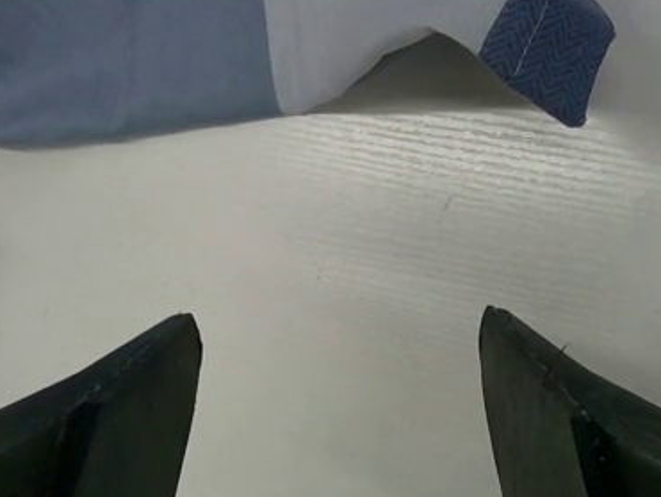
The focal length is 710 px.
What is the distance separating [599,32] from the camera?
197 mm

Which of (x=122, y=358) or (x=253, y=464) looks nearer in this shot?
(x=122, y=358)

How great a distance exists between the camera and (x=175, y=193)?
329mm

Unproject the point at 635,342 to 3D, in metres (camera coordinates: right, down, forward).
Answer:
(0.098, 0.031, 0.223)

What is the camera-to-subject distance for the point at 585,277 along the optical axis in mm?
231

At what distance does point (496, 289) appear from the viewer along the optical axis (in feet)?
0.81

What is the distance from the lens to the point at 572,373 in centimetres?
10.5

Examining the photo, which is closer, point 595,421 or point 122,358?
point 595,421

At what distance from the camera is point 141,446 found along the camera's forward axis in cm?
11.4

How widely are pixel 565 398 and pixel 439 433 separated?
176 millimetres

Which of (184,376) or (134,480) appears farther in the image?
(184,376)

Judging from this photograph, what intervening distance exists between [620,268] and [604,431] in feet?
0.51

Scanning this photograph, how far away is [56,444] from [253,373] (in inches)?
8.89

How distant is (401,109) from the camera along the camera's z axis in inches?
10.42

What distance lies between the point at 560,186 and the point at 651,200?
2.9 cm

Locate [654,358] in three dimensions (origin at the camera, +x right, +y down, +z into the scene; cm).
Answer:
(10.3, 3.5, 22.0)

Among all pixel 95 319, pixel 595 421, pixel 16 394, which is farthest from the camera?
pixel 16 394

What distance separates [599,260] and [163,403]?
0.518ft

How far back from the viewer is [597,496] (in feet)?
0.25

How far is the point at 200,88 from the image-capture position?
0.31 meters

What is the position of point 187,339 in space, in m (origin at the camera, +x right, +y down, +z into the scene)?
(-0.029, 0.018, 0.144)

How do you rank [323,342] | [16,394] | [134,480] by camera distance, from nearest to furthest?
[134,480] < [323,342] < [16,394]

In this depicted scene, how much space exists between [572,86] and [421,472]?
0.502 ft
